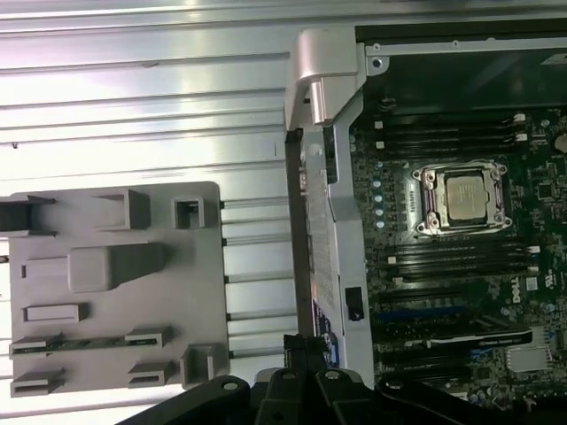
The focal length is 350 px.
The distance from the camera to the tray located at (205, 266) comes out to 14.4 inches.
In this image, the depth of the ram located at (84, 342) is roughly 13.8 inches.
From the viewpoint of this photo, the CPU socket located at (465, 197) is 14.1 inches away.
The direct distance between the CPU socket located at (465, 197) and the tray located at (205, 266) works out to 10.9 inches.
